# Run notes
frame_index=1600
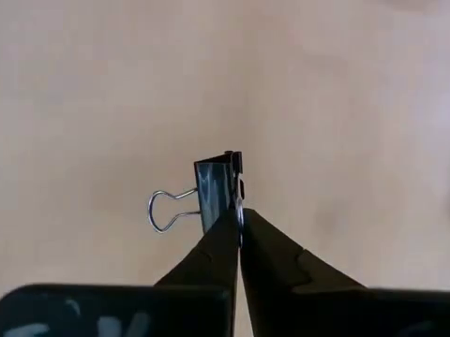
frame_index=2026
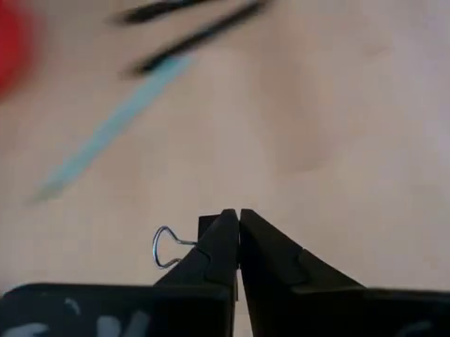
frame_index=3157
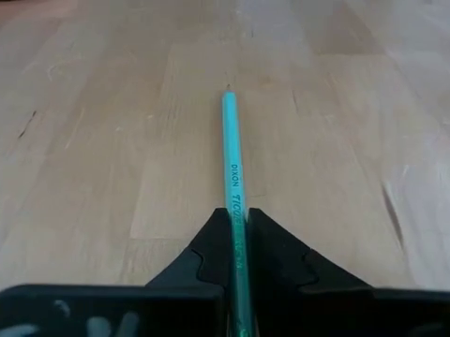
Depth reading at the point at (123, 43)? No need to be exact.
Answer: 20 cm
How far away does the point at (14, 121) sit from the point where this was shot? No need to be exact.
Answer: 14 cm
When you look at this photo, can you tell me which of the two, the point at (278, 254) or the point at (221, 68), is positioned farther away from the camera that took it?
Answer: the point at (221, 68)
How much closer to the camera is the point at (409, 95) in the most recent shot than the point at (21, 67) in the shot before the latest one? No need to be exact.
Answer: 13 cm
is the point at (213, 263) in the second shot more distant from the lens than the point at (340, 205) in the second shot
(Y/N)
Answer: N
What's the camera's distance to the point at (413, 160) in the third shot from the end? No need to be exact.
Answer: 20 cm
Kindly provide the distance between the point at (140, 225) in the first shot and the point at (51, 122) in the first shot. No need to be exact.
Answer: 8 cm
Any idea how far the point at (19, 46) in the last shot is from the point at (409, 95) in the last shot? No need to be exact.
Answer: 24 cm
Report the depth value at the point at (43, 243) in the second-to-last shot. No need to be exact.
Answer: 24 cm
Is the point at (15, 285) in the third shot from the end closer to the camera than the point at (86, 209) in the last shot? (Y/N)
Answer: N
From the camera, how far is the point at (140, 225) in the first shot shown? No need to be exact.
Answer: 17 cm
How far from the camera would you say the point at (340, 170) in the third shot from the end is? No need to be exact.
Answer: 19 cm
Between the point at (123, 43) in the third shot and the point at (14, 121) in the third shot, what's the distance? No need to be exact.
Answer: 9 cm
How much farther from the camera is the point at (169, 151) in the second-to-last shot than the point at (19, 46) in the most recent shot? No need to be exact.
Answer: 6 cm
